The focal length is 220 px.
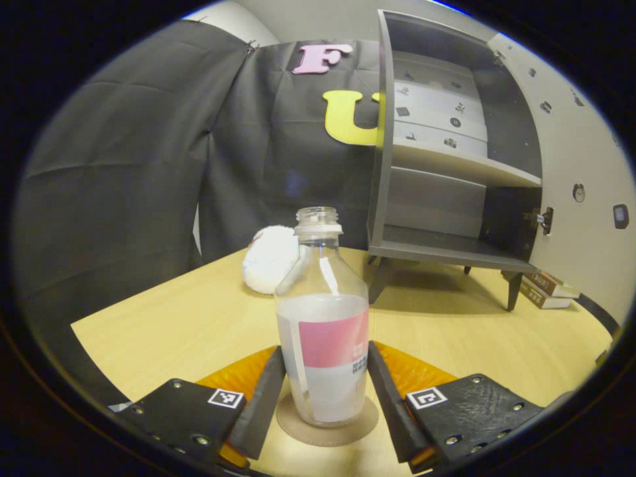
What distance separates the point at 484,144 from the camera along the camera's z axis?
48.4 centimetres

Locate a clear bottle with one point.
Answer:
(324,311)

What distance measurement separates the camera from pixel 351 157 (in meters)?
0.812

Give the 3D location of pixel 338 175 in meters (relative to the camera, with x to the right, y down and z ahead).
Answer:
(0.085, -0.296, 0.843)

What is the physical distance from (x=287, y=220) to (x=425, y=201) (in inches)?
23.51

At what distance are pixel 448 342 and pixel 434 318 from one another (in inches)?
3.14

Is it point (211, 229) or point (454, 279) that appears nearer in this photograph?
point (454, 279)

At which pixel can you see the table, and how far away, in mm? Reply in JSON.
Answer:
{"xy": [181, 331], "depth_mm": 272}

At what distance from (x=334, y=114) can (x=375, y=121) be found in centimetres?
18.2

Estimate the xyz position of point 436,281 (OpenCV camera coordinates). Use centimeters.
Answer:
(33.3, 13.8, 51.8)

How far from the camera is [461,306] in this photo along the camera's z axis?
37.7 centimetres

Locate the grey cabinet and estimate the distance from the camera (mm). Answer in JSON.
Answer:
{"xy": [433, 192], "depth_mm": 547}

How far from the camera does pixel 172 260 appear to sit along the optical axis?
0.831m

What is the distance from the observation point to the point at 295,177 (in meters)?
0.888

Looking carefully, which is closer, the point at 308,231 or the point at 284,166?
the point at 308,231

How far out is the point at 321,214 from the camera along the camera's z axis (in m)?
0.124

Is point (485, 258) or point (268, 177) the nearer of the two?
point (485, 258)

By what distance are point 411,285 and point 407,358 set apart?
0.436 m

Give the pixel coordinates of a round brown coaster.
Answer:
(328, 436)

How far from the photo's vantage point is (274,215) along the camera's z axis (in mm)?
956

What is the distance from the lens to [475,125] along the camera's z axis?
1.563 feet
